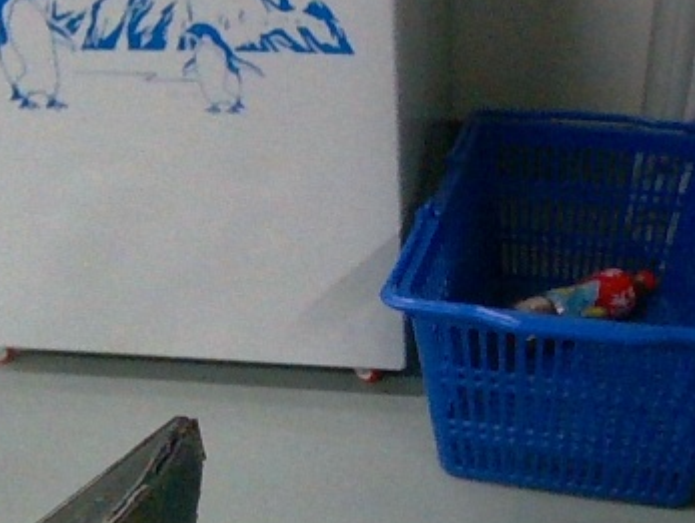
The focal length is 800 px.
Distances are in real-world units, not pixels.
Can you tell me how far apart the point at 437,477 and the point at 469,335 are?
0.187 m

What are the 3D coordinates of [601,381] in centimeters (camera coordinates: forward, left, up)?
(71.1, -23.4, -11.1)

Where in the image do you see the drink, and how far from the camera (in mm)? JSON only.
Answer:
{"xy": [591, 295], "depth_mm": 956}

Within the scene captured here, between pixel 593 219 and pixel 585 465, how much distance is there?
35.2cm

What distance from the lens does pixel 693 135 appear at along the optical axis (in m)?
0.914

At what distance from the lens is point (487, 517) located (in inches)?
30.42

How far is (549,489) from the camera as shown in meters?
0.792

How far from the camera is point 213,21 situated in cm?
72.4

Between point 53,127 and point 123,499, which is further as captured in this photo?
point 53,127

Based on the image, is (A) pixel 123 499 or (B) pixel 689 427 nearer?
(A) pixel 123 499

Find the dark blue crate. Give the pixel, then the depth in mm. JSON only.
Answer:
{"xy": [583, 381], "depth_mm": 717}

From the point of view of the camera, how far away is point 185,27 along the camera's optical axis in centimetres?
73.2

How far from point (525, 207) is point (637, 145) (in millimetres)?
162

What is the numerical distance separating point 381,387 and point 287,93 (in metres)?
0.367

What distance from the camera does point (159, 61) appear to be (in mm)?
755

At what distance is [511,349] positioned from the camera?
0.717m

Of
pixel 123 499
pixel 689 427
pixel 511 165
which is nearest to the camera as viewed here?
pixel 123 499

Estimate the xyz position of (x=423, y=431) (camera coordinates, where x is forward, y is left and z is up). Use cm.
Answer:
(87.4, -8.5, -18.7)

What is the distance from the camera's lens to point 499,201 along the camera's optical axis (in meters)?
1.020
